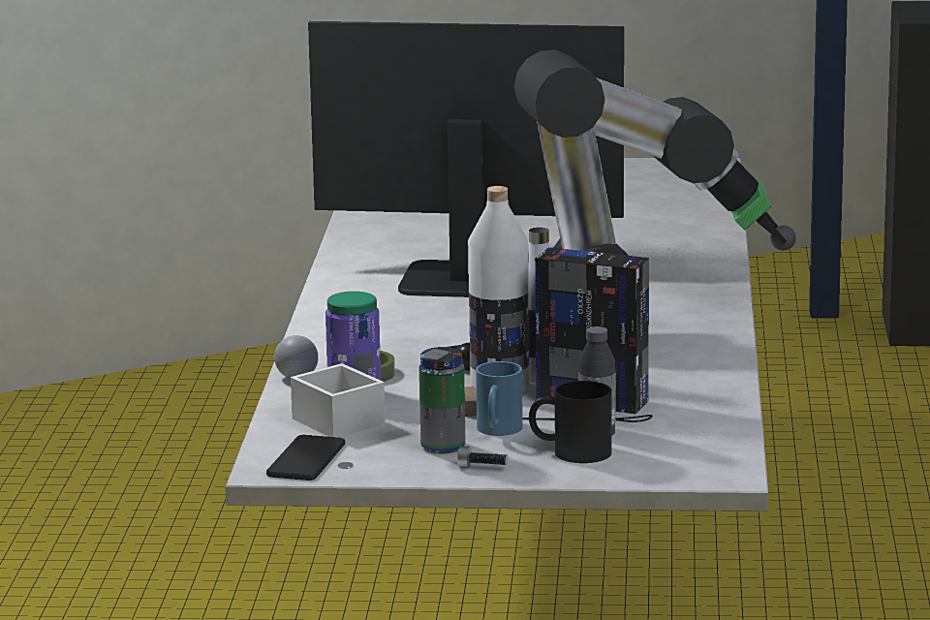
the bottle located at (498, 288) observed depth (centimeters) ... 418
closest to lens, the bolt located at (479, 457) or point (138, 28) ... bolt located at (479, 457)
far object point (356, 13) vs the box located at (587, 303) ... point (356, 13)
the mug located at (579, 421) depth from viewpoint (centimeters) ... 396
